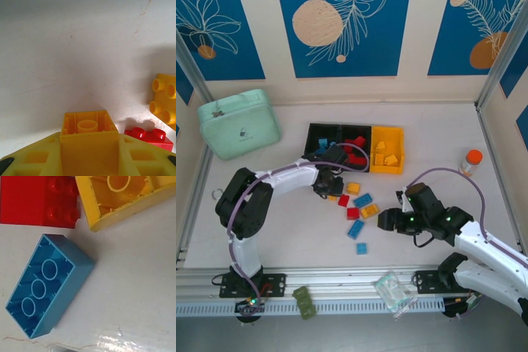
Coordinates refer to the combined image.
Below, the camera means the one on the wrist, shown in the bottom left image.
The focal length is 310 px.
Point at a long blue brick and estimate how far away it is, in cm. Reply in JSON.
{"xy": [50, 284], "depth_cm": 19.5}
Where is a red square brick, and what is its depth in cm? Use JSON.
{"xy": [38, 198], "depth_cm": 17.6}
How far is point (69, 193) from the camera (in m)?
0.18
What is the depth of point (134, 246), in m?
0.18
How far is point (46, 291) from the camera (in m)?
0.20
